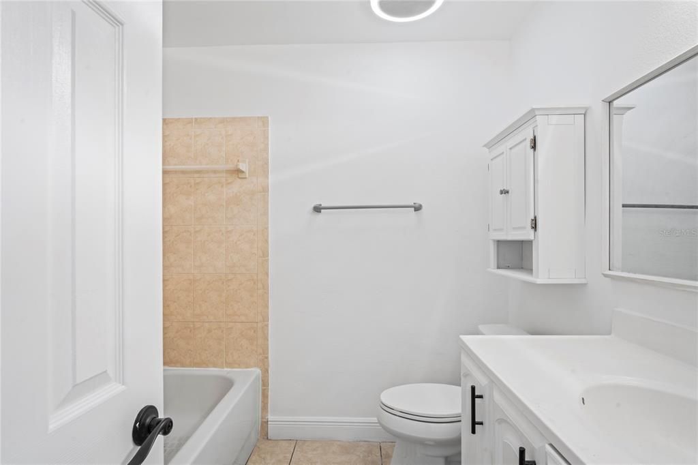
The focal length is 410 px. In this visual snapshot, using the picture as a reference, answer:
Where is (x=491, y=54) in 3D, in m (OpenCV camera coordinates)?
(0.82, -1.03, 2.36)

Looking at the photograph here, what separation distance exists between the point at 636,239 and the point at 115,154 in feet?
4.64

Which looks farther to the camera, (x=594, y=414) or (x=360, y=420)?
(x=360, y=420)

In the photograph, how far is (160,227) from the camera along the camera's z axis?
781 mm

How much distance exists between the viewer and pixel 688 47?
1.06 m

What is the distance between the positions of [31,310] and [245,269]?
1.96 m

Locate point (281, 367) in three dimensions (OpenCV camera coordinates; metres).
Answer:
(-0.40, 0.79, 2.40)

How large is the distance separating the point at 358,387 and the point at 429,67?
1.91 metres

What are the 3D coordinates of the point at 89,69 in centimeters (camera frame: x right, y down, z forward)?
(-37, -24, 59)

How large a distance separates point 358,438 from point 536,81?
214 cm

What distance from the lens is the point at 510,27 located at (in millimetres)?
2232

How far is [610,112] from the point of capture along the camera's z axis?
1404 mm

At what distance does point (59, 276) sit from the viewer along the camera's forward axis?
525 millimetres

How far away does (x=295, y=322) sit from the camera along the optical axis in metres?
2.40

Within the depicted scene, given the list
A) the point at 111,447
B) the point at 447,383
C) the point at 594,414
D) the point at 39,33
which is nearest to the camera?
the point at 39,33

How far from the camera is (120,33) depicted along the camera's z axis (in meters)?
0.66

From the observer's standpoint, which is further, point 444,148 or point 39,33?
point 444,148

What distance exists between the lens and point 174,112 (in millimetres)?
2471

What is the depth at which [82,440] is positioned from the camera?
0.56 meters

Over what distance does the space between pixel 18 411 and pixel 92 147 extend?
347 millimetres

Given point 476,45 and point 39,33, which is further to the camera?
point 476,45

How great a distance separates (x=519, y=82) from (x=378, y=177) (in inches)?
36.2

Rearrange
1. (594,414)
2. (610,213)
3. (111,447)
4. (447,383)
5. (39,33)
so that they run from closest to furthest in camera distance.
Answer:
(39,33)
(111,447)
(594,414)
(610,213)
(447,383)
